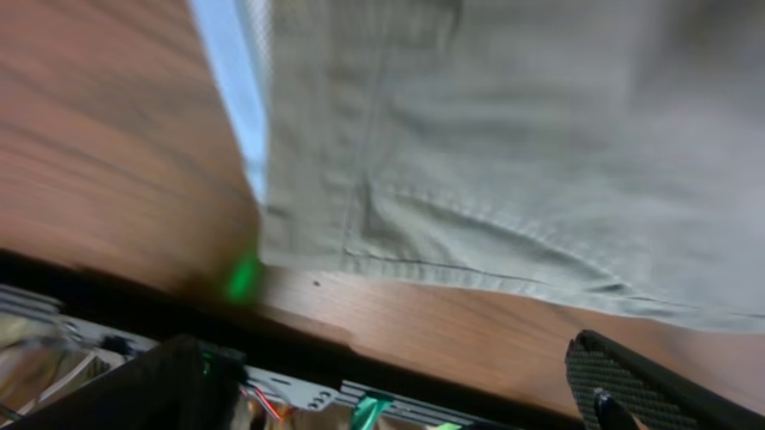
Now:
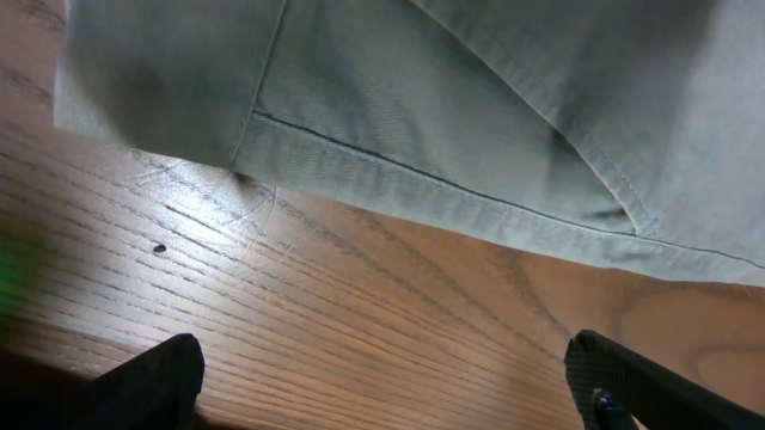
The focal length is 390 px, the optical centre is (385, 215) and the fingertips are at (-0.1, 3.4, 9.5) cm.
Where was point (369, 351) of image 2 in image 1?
[448, 336]
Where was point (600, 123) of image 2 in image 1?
[588, 241]
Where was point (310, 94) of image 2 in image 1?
[370, 245]
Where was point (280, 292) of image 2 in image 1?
[384, 304]
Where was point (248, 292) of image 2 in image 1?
[366, 302]
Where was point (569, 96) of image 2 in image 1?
[552, 230]
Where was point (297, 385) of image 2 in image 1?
[404, 345]
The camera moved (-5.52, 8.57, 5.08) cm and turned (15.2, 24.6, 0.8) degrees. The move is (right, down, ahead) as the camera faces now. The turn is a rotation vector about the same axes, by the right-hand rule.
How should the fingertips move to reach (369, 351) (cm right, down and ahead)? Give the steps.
In image 1: (448, 336)
Lens distortion: small
Without the rotation = (448, 336) rotated by (-15.2, -24.6, -0.8) degrees = (276, 469)
Disparity in y = 469 - 351 = 118 px
Pixels from centre = 469 - 215 = 254 px
Depth = (focal length × move down - pixels from centre × move ahead) / disparity = (390 × 8.57 - 254 × 5.08) / 118 = (3342.3 - 1290.32) / 118 = 2051.98 / 118 = 17.4 cm
Right of the camera = (x - centre x) × depth / focal length = (369 - 385) × 17.4 / 390 = -0.7 cm
Down from the camera = (y - centre y) × depth / focal length = (351 - 215) × 17.4 / 390 = 6.1 cm
From the fingertips = (right, down, depth) - fingertips = (-0.7, 6.1, 17.4) - (-0.1, 3.4, 9.5) = (-0.6, 2.7, 7.9) cm
Between the fingers? no
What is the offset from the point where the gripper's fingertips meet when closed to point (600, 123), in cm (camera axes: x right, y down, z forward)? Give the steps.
In image 1: (588, 241)
Lens distortion: small
Without the rotation = (588, 241) rotated by (-15.2, -24.6, -0.8) degrees = (410, 340)
Disparity in y = 340 - 123 = 217 px
Pixels from centre = 340 - 215 = 125 px
Depth = (focal length × move down - pixels from centre × move ahead) / disparity = (390 × 8.57 - 125 × 5.08) / 217 = (3342.3 - 635) / 217 = 2707.3 / 217 = 12.5 cm
Right of the camera = (x - centre x) × depth / focal length = (600 - 385) × 12.5 / 390 = 6.9 cm
Down from the camera = (y - centre y) × depth / focal length = (123 - 215) × 12.5 / 390 = -2.9 cm
From the fingertips = (right, down, depth) - fingertips = (6.9, -2.9, 12.5) - (-0.1, 3.4, 9.5) = (7.0, -6.3, 3.0) cm
Between the fingers? no
